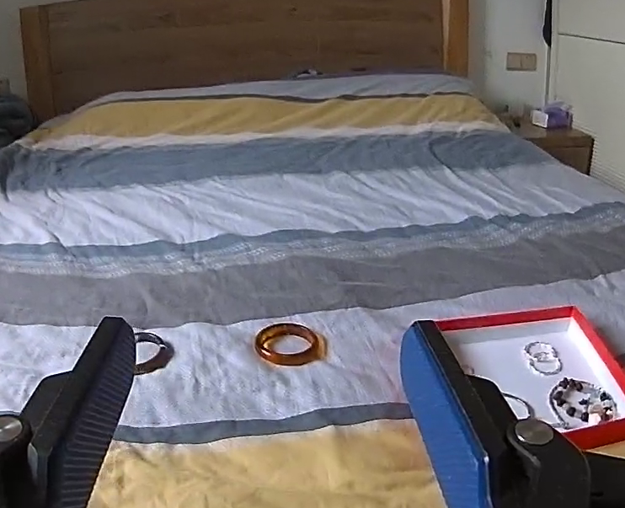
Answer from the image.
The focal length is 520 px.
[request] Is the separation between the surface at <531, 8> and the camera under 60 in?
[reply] nope
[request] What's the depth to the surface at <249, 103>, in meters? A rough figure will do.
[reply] 1.63 m
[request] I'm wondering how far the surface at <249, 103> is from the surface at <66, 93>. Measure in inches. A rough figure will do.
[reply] 32 in
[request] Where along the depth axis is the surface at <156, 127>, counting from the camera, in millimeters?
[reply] 1542 mm
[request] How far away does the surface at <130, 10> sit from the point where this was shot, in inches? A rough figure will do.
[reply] 69 in
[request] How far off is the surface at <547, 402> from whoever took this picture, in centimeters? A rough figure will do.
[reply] 52 cm
